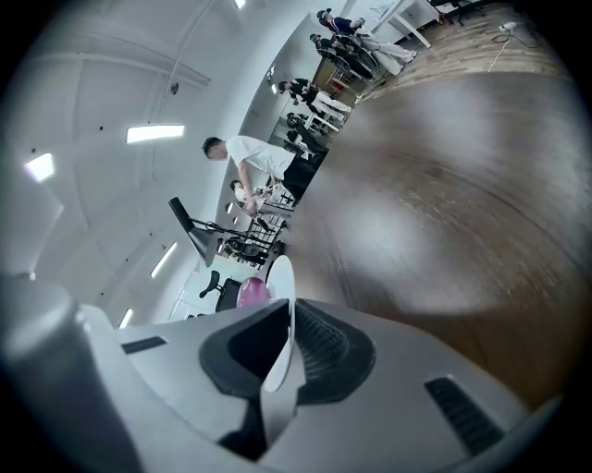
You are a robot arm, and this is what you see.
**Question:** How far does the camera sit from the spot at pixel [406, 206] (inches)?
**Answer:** 5.7

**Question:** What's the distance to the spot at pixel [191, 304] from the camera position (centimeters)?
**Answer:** 329.9

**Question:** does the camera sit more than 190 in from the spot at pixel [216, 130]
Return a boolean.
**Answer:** False

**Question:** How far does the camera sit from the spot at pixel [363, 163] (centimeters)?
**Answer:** 25.9

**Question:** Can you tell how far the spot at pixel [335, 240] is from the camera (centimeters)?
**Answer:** 26.5

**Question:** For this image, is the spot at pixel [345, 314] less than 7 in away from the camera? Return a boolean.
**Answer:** True

